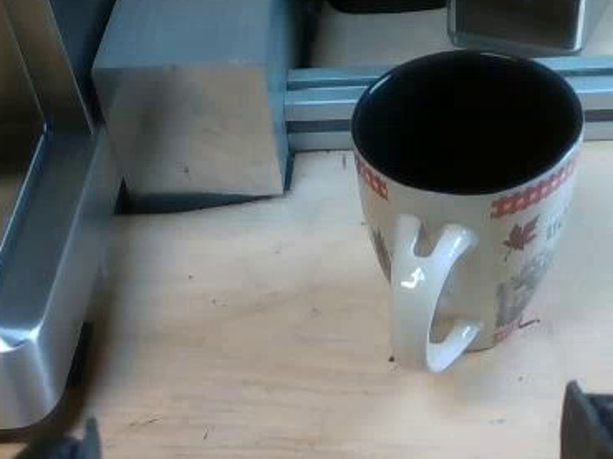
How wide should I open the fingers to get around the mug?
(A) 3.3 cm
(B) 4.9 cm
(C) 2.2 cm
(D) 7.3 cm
D
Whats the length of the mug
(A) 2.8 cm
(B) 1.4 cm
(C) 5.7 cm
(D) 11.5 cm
D
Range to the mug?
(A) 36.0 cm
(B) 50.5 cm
A
